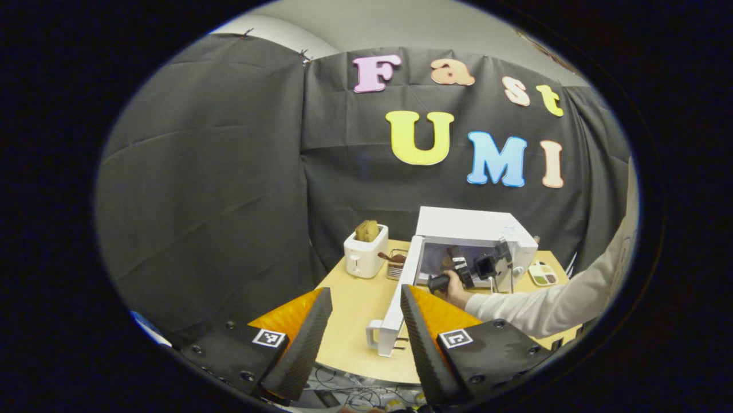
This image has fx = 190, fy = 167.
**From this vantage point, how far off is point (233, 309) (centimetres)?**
Depth: 56 centimetres.

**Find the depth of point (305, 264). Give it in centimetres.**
Somewhere near 104 centimetres.

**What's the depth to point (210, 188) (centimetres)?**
It's 52 centimetres away.

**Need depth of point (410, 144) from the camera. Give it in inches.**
34 inches or so.

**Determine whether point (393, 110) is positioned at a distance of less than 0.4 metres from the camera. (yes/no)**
no

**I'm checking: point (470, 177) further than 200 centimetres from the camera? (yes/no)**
no

